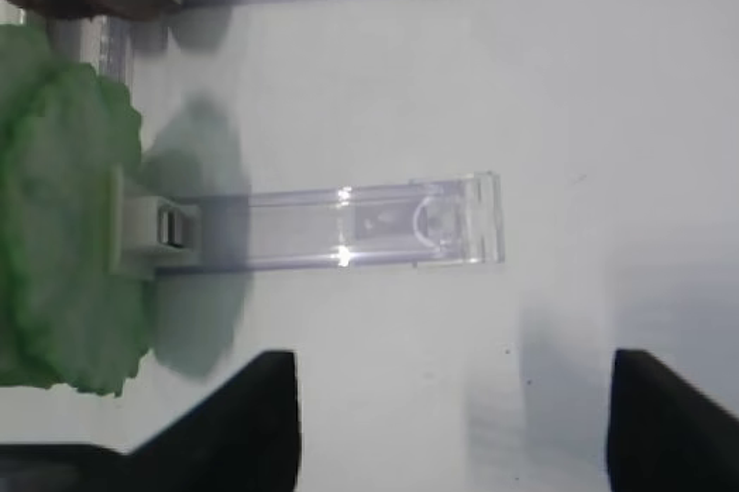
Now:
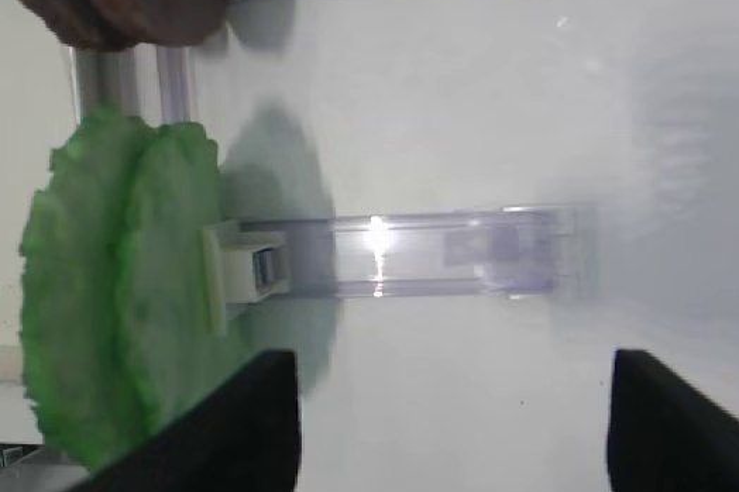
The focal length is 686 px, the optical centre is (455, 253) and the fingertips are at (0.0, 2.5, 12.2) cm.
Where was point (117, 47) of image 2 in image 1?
[59, 11]
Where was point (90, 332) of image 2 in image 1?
out of view
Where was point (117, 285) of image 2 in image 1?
[8, 153]
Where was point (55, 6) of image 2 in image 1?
out of view
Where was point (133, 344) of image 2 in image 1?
[13, 213]
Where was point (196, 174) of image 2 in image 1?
[114, 123]
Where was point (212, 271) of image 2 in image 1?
[114, 209]
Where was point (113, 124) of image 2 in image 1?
[34, 40]
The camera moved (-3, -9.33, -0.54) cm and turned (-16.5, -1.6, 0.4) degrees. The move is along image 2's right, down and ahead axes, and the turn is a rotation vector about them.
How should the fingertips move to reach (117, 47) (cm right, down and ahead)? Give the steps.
Same point in image 1: (59, 11)
Lens distortion: small
Corrected for the turn = (59, 11) rotated by (16.5, 1.6, -0.4) degrees = (20, -234)
Disparity in y = -234 - 47 = -281 px
Pixels from centre = -234 - 253 = -487 px
Depth = (focal length * move down - pixels from centre * move ahead) / disparity = (686 * (-9.33) - (-487) * (-0.54)) / (-281) = (-6400.38 - 262.98) / (-281) = -6663.36 / (-281) = 23.7 cm
Right of the camera ≈ -11.5 cm
Down from the camera ≈ -7.0 cm
Offset = (right, down, depth) - fingertips = (-11.5, -7.0, 23.7) - (0.0, 2.5, 12.2) = (-11.5, -9.5, 11.5) cm
Would closing now pinch that exact spot? no
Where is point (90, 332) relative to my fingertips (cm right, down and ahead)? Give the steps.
Same point in image 1: out of view, so can't triangulate
Depth by eye ≈ 18.7 cm
Right of the camera ≈ -9.8 cm
Down from the camera ≈ 2.1 cm
Offset = (right, down, depth) - fingertips = (-9.8, 2.1, 18.7) - (0.0, 2.5, 12.2) = (-9.8, -0.4, 6.5) cm
Would closing now pinch that exact spot? no
